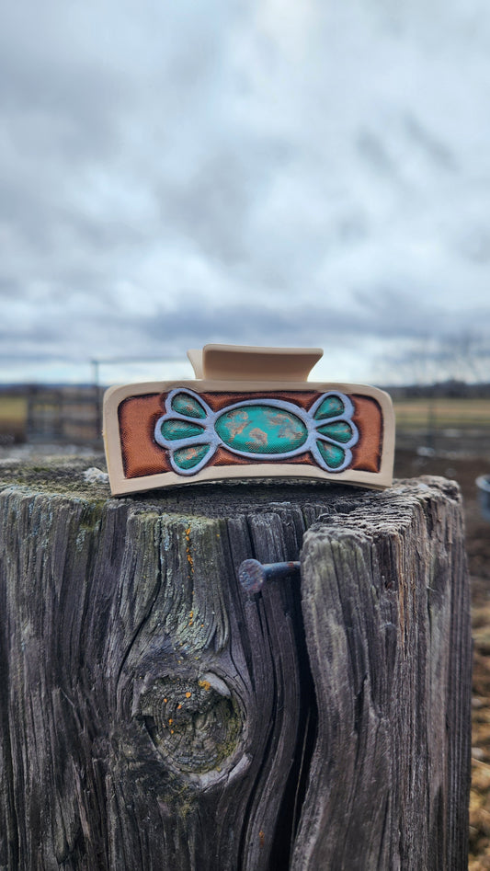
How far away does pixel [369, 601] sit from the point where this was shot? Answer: 209 millimeters
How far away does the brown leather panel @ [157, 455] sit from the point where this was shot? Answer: 256 millimeters
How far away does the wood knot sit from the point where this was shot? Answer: 215 millimeters
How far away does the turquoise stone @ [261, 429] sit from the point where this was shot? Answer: 270 millimeters
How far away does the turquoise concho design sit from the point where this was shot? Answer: 270 millimeters
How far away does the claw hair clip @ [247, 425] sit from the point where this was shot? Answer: 270 millimeters
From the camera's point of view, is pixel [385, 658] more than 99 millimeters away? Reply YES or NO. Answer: YES
